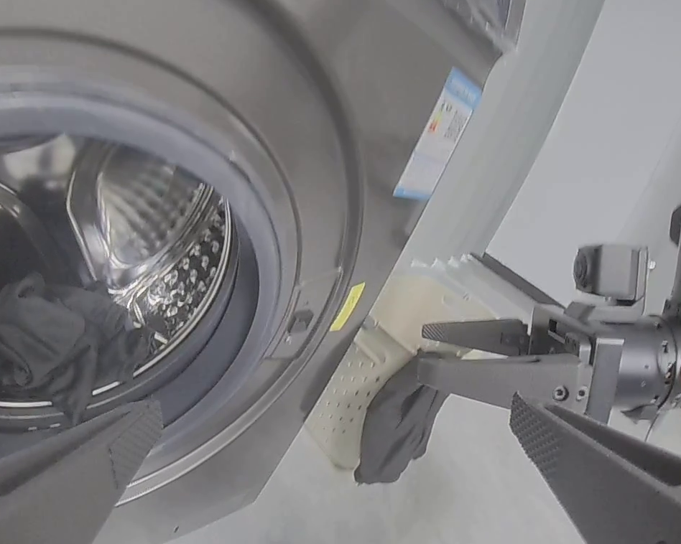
Estimate the distance from the camera to the spot at pixel x=442, y=151. Tell me briefly.
=> 31.5cm from the camera.
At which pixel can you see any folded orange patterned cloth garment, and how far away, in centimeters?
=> I can't spot any folded orange patterned cloth garment.
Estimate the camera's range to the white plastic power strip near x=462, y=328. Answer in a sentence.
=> There isn't a white plastic power strip in this view.
